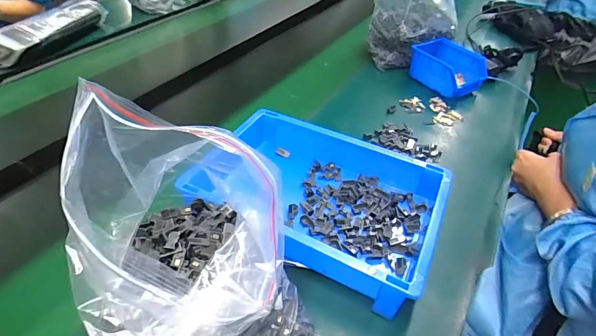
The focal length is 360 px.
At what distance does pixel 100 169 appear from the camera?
0.28m

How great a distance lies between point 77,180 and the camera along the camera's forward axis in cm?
26.9

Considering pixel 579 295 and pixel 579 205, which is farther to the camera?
pixel 579 205

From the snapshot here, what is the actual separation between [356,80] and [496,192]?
384mm

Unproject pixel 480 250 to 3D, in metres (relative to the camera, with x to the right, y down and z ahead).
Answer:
(0.249, 0.112, 0.489)

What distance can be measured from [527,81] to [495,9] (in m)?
0.39

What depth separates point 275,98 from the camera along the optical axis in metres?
0.75

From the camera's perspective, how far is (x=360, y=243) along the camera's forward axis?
45.4 centimetres

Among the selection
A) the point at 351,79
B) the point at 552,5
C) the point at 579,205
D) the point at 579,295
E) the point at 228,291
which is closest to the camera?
the point at 228,291

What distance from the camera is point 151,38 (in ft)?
3.62

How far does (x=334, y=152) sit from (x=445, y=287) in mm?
255

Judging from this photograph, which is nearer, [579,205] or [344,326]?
[344,326]

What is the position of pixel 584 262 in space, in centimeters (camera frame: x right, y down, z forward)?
(34.1, 11.2, 42.6)

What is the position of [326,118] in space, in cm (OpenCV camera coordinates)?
(5.5, -9.7, 69.8)

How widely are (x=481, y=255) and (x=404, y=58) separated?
1.733 ft

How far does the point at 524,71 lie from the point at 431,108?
347mm

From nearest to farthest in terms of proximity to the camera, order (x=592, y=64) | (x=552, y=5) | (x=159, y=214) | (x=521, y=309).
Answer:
(x=159, y=214) → (x=521, y=309) → (x=592, y=64) → (x=552, y=5)

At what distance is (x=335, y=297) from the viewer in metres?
0.42

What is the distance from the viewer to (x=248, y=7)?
1.30 m

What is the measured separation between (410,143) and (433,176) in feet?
0.48

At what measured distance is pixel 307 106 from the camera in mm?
734

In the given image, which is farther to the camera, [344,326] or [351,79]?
[351,79]

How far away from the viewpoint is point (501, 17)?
1.08 metres
